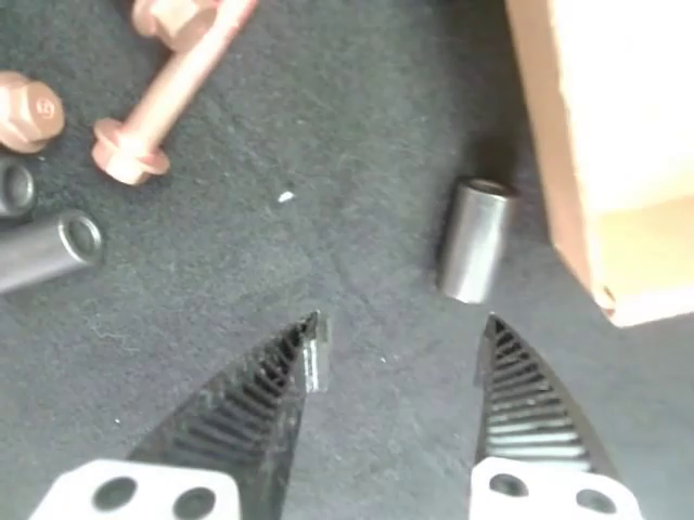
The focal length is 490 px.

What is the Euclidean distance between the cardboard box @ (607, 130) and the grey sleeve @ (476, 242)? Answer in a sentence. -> The real-world distance between the cardboard box @ (607, 130) and the grey sleeve @ (476, 242) is approximately 5.1 centimetres.
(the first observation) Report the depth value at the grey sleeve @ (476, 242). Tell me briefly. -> The camera depth at the grey sleeve @ (476, 242) is 16.1 centimetres.
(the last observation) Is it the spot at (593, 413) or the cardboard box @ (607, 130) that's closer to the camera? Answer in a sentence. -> Weighing the spot at (593, 413) against the cardboard box @ (607, 130) for camera distance, the nearer is the cardboard box @ (607, 130).
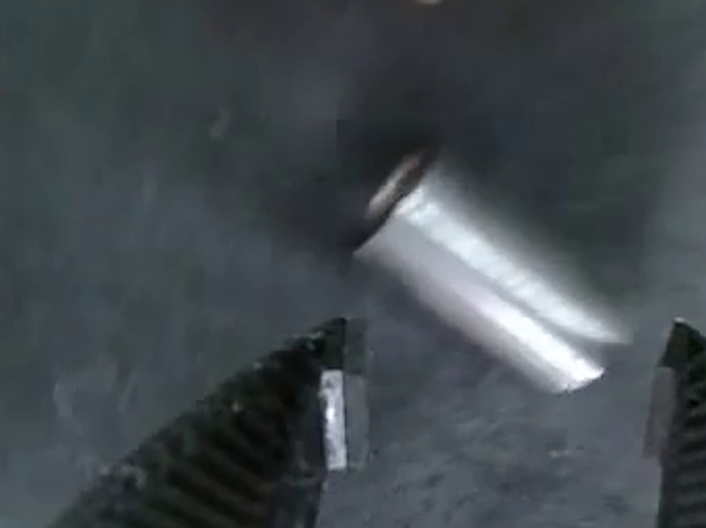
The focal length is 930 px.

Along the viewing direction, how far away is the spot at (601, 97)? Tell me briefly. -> The depth of the spot at (601, 97) is 12.1 centimetres.
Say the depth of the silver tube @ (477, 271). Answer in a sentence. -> Looking through the camera, the silver tube @ (477, 271) is about 12.8 centimetres away.
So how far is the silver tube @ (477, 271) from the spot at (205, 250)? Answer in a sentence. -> The direct distance between the silver tube @ (477, 271) and the spot at (205, 250) works out to 4.1 centimetres.
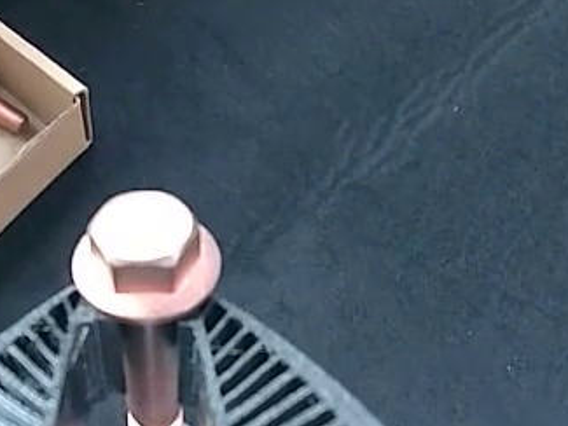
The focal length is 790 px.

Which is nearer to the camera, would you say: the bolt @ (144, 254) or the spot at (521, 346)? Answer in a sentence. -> From the camera's viewpoint, the closer of the bolt @ (144, 254) and the spot at (521, 346) is the bolt @ (144, 254).
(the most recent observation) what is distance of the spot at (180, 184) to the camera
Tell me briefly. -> The spot at (180, 184) is at a depth of 33.7 centimetres.
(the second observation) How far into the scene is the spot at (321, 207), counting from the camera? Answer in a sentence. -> The spot at (321, 207) appears at a camera distance of 13.4 centimetres.
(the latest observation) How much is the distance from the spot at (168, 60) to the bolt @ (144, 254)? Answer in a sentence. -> distance from the spot at (168, 60) to the bolt @ (144, 254) is roughly 26.2 centimetres
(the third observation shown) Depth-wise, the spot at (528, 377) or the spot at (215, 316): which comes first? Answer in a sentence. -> Of the spot at (528, 377) and the spot at (215, 316), the camera is closer to the spot at (215, 316).
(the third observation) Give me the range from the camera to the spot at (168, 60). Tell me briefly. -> The depth of the spot at (168, 60) is 36.3 centimetres.
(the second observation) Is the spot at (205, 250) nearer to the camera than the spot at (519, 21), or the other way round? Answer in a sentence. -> In the comparison between the spot at (519, 21) and the spot at (205, 250), the closer to the camera is the spot at (519, 21).
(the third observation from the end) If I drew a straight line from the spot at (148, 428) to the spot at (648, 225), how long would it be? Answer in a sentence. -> The actual distance between the spot at (148, 428) and the spot at (648, 225) is close to 19.8 centimetres.
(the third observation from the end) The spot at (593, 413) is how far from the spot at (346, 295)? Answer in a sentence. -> The real-world distance between the spot at (346, 295) and the spot at (593, 413) is approximately 11.5 centimetres.
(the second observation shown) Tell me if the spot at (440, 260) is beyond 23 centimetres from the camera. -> no
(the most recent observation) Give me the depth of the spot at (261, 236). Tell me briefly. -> The camera depth at the spot at (261, 236) is 33.4 centimetres.
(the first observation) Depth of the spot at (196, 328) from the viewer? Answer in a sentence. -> Looking through the camera, the spot at (196, 328) is about 18.2 centimetres away.
